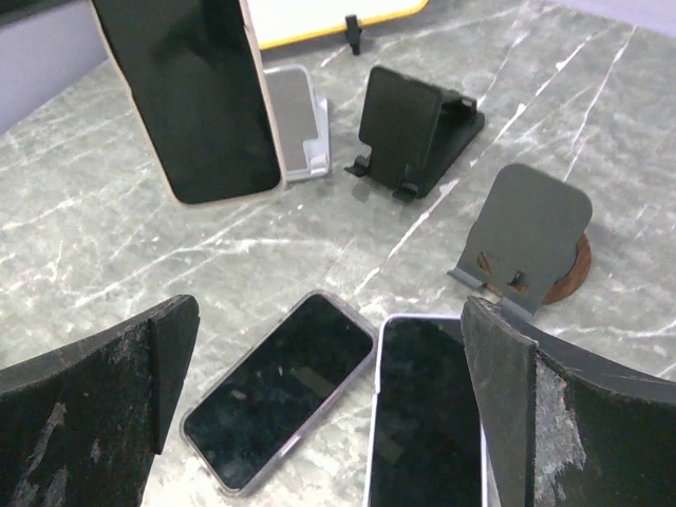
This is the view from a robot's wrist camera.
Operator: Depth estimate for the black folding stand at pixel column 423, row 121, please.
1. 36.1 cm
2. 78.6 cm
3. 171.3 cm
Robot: 1
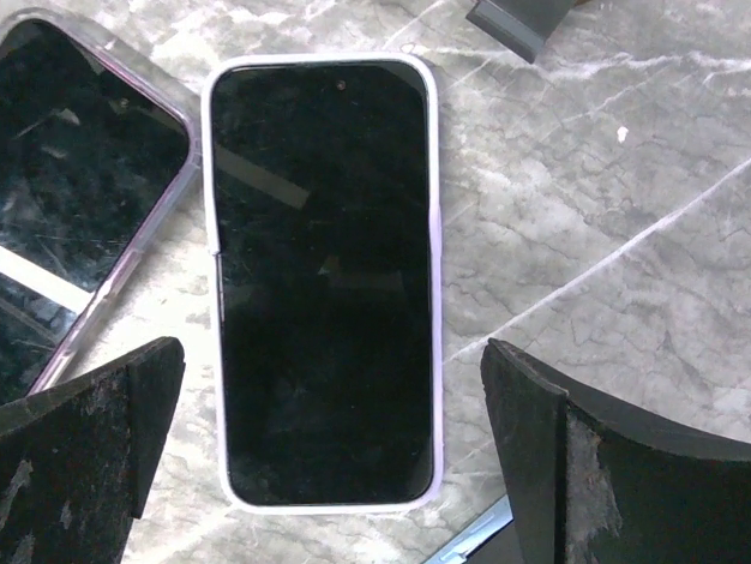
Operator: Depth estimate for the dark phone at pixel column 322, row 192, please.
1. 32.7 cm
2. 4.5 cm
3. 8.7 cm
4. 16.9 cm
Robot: 4
